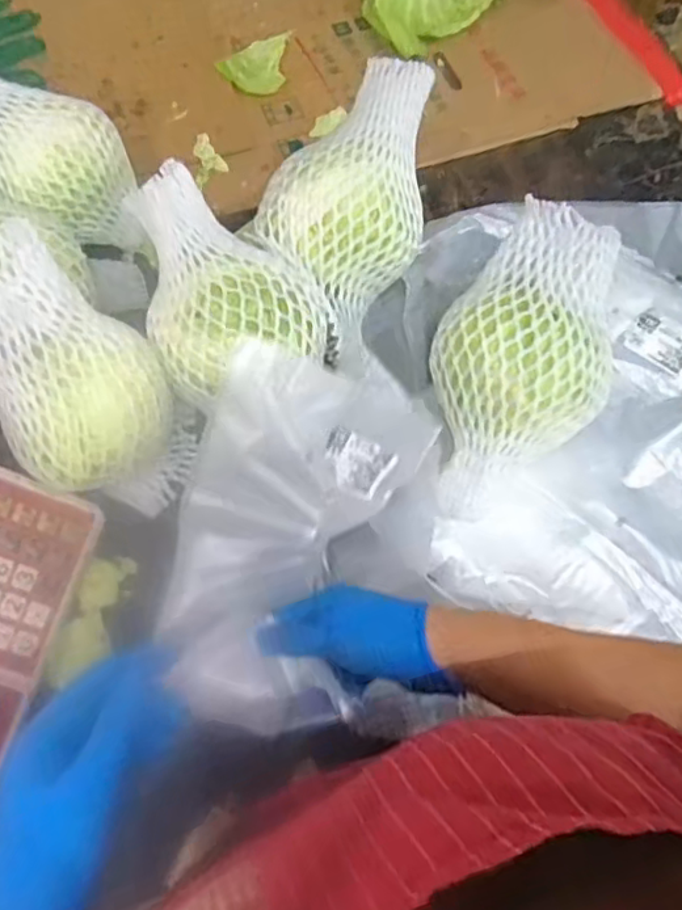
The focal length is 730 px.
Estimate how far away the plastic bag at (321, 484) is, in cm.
47.6
